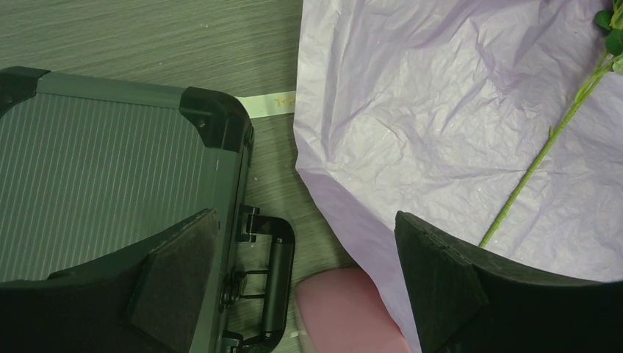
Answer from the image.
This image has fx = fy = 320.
**Question:** Give me the depth of the spot at (466, 172).
**Answer:** About 37.1 centimetres from the camera.

**Question:** Tell me which of the spot at (459, 331) and the spot at (20, 138) is more distant from the lens.
**Answer:** The spot at (20, 138) is the farther one.

**Question:** Which is the more distant of the spot at (444, 309) and the spot at (460, 34)?
**Answer:** I think the spot at (460, 34).

**Question:** Tell me if the spot at (42, 131) is beyond 10 centimetres from the camera.
**Answer:** Yep

**Question:** the depth at the spot at (72, 83)?
**Answer:** That's 24.9 centimetres.

